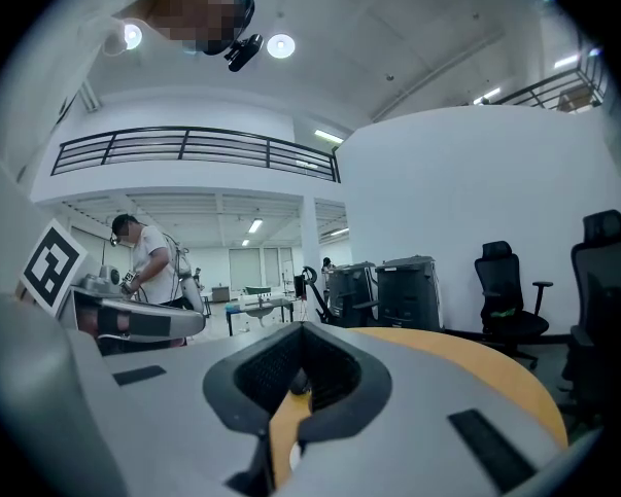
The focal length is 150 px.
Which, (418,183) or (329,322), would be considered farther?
(418,183)

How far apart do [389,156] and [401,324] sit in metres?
2.332

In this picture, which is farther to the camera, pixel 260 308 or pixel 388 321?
pixel 260 308

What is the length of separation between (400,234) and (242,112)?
372.6 cm

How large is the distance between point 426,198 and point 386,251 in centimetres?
94.2

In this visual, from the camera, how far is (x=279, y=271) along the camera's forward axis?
207.10 inches

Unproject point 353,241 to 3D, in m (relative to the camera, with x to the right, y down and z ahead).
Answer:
(0.805, -0.132, 2.839)

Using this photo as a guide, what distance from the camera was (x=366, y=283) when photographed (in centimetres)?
197.7

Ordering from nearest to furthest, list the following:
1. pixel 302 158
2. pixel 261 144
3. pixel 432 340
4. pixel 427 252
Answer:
pixel 432 340
pixel 427 252
pixel 261 144
pixel 302 158

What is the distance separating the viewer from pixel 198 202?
2268 mm

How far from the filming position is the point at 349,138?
9.160 ft

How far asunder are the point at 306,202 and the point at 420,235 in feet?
6.040

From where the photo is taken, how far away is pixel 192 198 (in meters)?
2.105

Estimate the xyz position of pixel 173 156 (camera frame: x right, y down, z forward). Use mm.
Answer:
(-2093, -1408, 1685)

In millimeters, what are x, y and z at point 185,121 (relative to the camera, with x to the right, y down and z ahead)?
(-2181, -2238, 1796)

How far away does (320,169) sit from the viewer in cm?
319.5

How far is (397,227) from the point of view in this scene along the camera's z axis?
6.821ft

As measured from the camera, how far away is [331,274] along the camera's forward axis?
2.154m

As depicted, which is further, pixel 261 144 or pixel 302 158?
pixel 302 158

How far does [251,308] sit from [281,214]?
92.01 inches

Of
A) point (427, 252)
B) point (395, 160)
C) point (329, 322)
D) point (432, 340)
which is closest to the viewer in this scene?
point (432, 340)

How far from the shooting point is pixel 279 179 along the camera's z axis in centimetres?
243.1

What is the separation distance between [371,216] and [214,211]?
290.8cm
